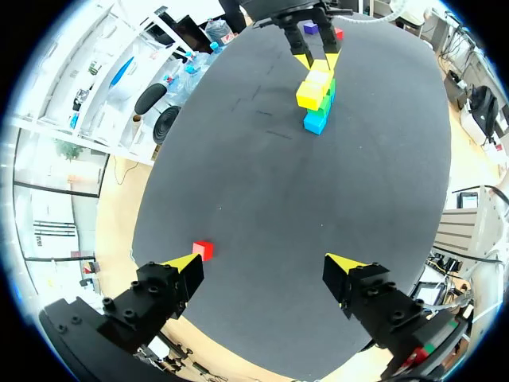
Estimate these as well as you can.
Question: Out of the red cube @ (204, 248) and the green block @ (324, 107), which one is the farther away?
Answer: The red cube

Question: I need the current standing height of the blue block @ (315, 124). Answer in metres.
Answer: 0.031 m

